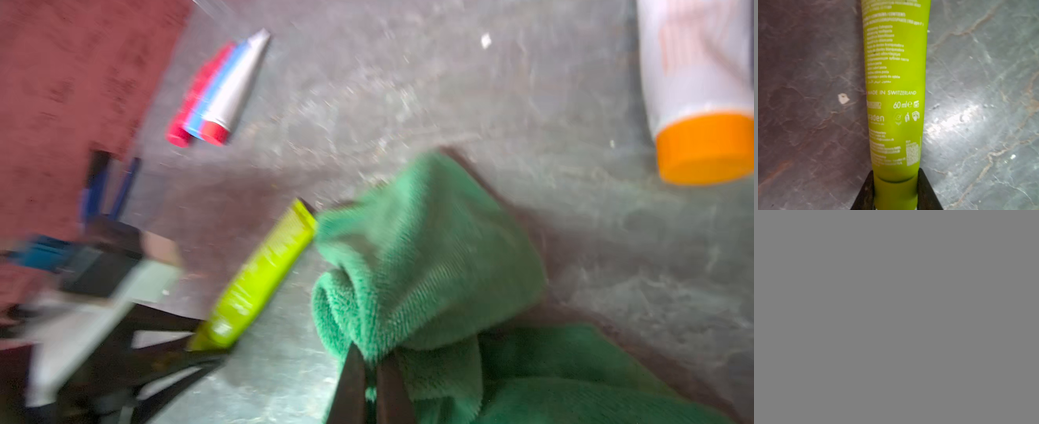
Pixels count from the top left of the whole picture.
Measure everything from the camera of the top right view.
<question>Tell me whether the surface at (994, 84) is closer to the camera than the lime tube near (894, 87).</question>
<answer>No</answer>
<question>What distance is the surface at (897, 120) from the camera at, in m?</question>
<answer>About 0.071 metres</answer>
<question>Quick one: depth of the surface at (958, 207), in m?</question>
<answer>About 0.112 metres</answer>
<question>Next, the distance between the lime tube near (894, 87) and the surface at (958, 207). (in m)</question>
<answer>About 0.112 metres</answer>
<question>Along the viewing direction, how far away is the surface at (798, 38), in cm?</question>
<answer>About 8.2 centimetres</answer>
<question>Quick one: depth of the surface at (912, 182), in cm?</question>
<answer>About 7.9 centimetres</answer>
